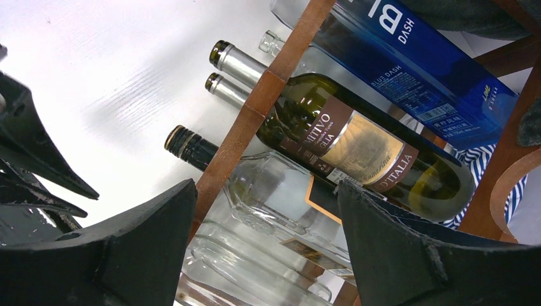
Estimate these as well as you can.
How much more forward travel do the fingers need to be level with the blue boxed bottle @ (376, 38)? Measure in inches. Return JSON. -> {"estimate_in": 6.4}
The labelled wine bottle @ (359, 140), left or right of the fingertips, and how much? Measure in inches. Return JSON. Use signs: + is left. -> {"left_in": -3.4}
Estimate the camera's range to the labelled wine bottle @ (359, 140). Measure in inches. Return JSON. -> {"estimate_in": 10.2}
